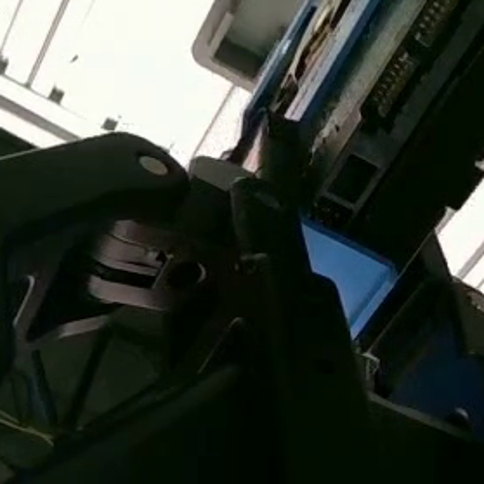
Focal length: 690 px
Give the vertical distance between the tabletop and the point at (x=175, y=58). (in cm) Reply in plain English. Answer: It's 0.0cm up.
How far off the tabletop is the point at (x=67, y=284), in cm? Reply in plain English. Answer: Its height is 36.5cm.
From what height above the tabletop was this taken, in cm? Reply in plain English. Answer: The camera is at 45.2cm.
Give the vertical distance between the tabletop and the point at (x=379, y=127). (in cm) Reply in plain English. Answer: Its height is 33.4cm.
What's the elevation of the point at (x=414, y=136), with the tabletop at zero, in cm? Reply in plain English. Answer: Its height is 33.7cm.
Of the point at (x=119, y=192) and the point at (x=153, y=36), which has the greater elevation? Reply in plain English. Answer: The point at (x=119, y=192) is higher.
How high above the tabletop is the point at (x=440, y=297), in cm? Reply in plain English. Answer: Its height is 34.5cm.
